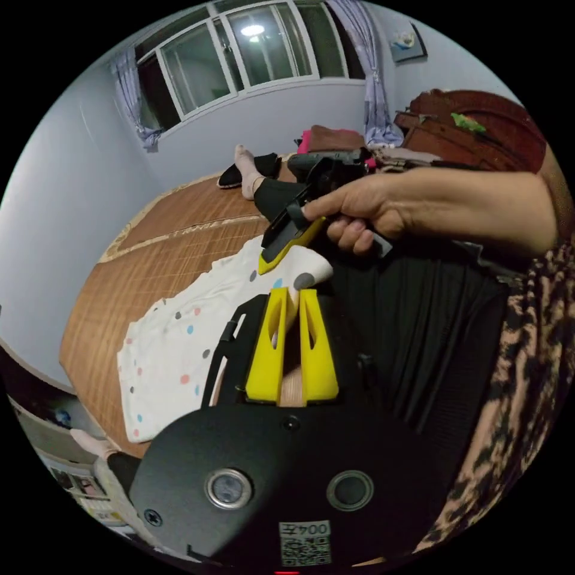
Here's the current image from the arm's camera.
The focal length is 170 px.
<question>how far behind the spot at pixel x=152, y=283, depth-wise, is the spot at pixel x=206, y=232? Give it in millimeters.</question>
<answer>116 millimetres.</answer>
<question>distance from camera to the spot at pixel x=169, y=229? Give it in millimeters.</question>
<answer>868 millimetres.</answer>
<question>distance the spot at pixel x=206, y=232 and the spot at pixel x=292, y=187
Give it in millimeters.</question>
<answer>463 millimetres.</answer>
<question>Which is nearer to us in this shot, the spot at pixel x=173, y=214 or the spot at pixel x=247, y=170?</question>
<answer>The spot at pixel x=247, y=170.</answer>
<question>What's the depth of the spot at pixel x=292, y=187 in this frame? Give it in millimeters.</question>
<answer>569 millimetres.</answer>
<question>Is the spot at pixel x=202, y=259 nearer than 300 millimetres to the camera or not? Write 1 for yes and 0 for no.</question>
<answer>0</answer>
<question>Distance between the spot at pixel x=169, y=229 and the spot at pixel x=173, y=214 please
Give it in millimeters.</question>
<answer>232 millimetres.</answer>
